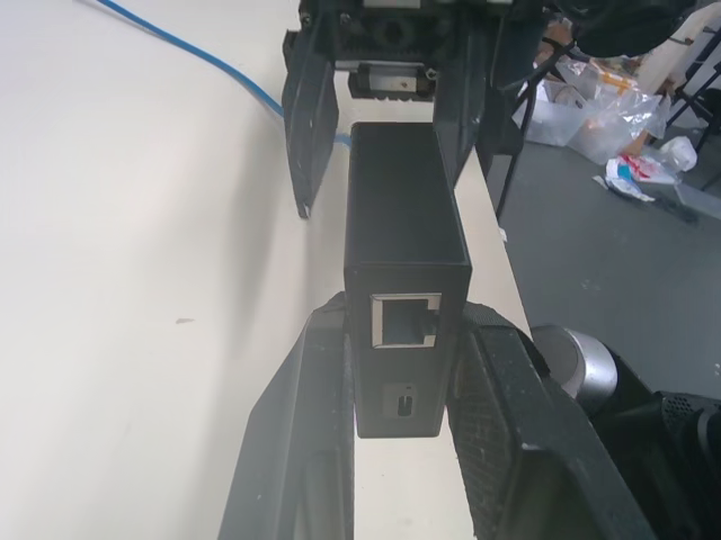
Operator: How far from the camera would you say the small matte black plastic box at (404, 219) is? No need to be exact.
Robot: 0.08 metres.
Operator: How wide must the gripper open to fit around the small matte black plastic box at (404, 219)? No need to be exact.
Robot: 0.02 metres.
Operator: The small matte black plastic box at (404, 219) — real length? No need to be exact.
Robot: 0.07 metres.
